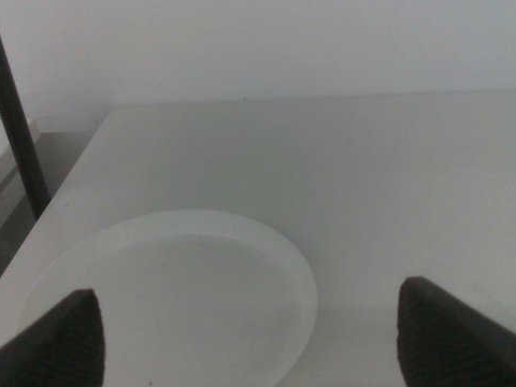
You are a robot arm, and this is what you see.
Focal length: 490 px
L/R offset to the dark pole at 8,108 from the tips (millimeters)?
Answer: left 194
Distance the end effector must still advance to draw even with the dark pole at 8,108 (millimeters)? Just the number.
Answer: 302
